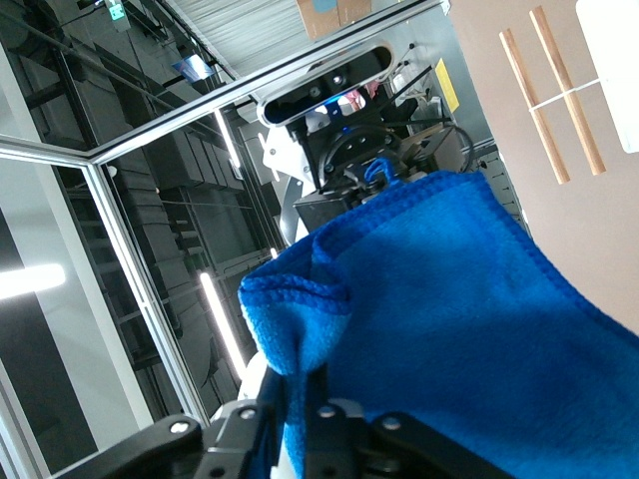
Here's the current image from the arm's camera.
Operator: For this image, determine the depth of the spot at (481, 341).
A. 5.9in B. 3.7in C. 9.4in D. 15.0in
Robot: A.
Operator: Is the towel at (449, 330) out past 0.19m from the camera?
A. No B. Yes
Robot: A.
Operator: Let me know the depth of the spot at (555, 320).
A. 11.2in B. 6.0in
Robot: B.
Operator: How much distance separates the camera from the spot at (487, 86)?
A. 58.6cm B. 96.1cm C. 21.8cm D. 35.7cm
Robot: B.
